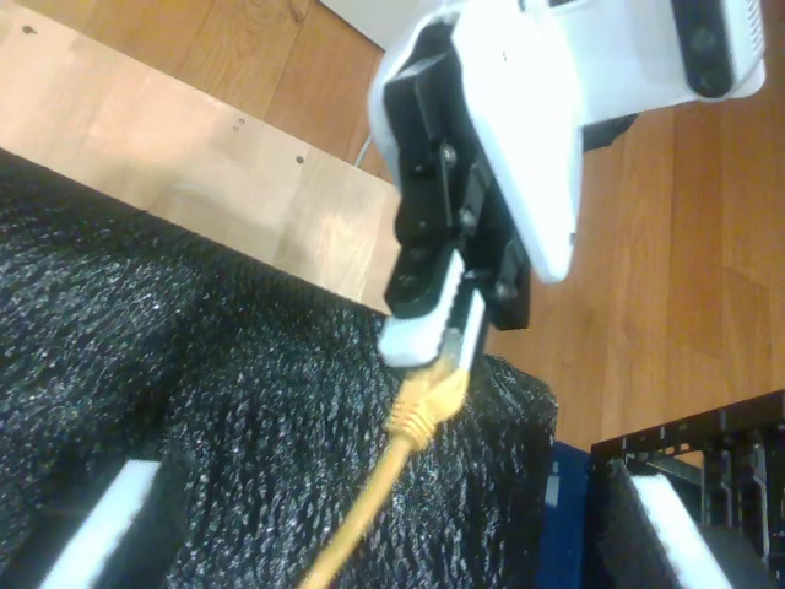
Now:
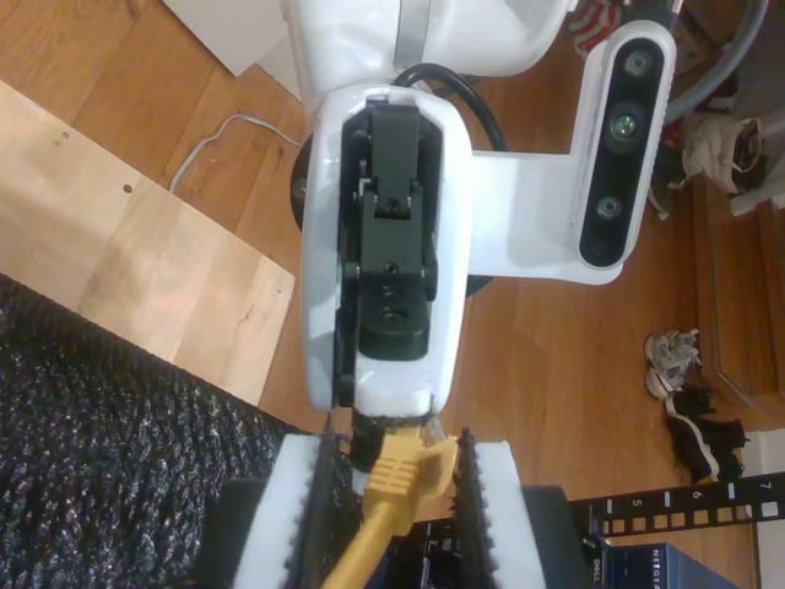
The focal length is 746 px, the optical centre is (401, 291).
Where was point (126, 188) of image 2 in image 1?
[299, 159]
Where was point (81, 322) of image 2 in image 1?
[271, 270]
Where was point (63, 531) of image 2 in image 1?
[279, 446]
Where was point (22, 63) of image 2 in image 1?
[211, 84]
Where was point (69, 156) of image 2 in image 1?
[247, 138]
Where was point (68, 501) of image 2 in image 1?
[280, 420]
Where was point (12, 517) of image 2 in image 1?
[235, 434]
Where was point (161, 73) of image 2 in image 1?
[330, 70]
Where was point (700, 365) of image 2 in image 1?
out of view
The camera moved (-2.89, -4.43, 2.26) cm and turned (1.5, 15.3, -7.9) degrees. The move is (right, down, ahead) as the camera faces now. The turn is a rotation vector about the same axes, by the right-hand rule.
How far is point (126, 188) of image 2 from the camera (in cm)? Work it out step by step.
In image 1: (299, 159)
Lens distortion: small
Corrected for the turn = (299, 159) rotated by (-1.5, -15.3, 7.9) degrees = (105, 142)
Shift in y = 142 - 188 = -46 px
Pixels from centre = 142 - 291 = -149 px
Depth = (focal length * move down - pixels from centre * move ahead) / shift = (746 * (-4.43) - (-149) * 2.26) / (-46) = (-3304.78 - (-336.74)) / (-46) = -2968.04 / (-46) = 64.5 cm
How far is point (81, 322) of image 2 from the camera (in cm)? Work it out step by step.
In image 1: (271, 270)
Lens distortion: small
Corrected for the turn = (271, 270) rotated by (-1.5, -15.3, 7.9) degrees = (54, 255)
Shift in y = 255 - 322 = -67 px
Pixels from centre = 255 - 291 = -36 px
Depth = (focal length * move down - pixels from centre * move ahead) / shift = (746 * (-4.43) - (-36) * 2.26) / (-67) = (-3304.78 - (-81.36)) / (-67) = -3223.42 / (-67) = 48.1 cm
